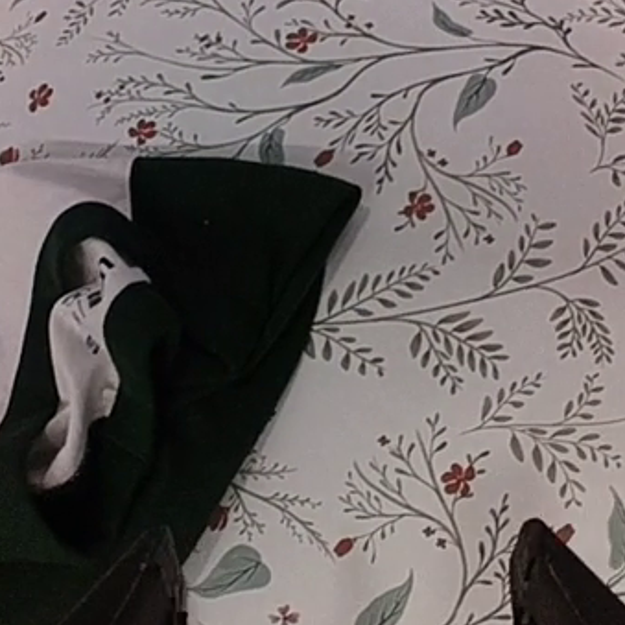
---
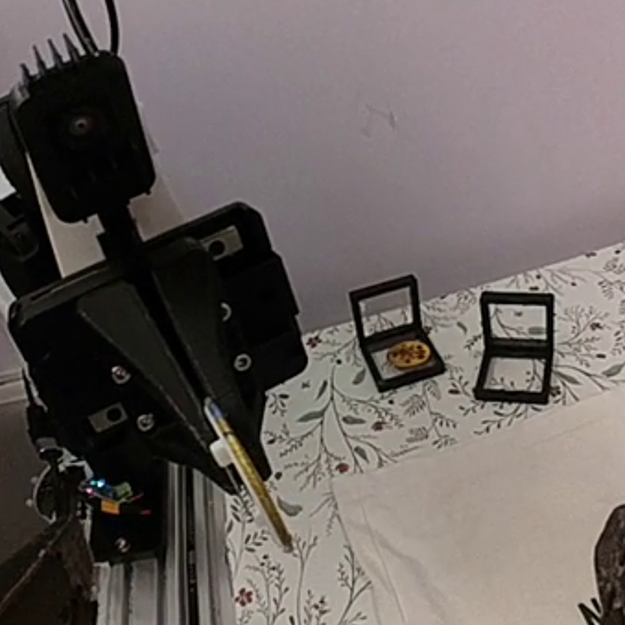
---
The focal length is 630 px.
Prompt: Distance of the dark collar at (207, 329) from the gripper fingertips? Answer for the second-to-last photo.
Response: 166 millimeters

